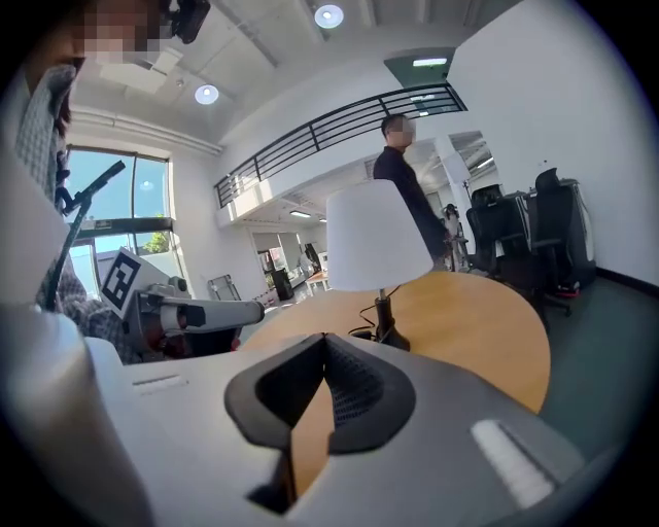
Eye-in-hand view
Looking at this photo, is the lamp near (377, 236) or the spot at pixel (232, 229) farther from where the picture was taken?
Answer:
The spot at pixel (232, 229).
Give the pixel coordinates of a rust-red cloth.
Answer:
No rust-red cloth in this image.
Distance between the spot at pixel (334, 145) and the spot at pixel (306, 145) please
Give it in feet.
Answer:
2.2 feet.
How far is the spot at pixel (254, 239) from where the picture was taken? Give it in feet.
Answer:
14.9 feet.
